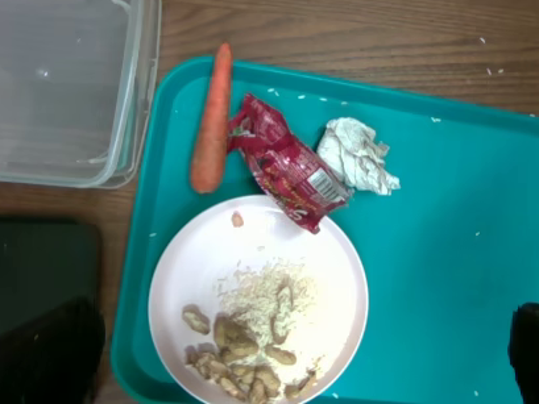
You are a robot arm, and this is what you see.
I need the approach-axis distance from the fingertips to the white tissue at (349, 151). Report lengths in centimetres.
26 centimetres.
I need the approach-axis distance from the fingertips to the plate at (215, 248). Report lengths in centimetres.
23 centimetres.
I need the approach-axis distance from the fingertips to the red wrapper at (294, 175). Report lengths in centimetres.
26 centimetres.
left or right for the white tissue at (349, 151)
Right.
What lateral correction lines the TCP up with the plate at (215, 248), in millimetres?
81 millimetres to the left.
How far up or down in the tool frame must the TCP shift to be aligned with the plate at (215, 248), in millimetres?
156 millimetres down.
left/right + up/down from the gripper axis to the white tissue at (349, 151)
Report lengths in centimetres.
4 centimetres to the right, 8 centimetres down.
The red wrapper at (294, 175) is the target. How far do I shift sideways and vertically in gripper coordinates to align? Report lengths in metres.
0.01 metres to the left, 0.10 metres down.
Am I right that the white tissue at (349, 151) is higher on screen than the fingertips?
Yes.
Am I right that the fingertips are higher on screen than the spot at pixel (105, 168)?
No.
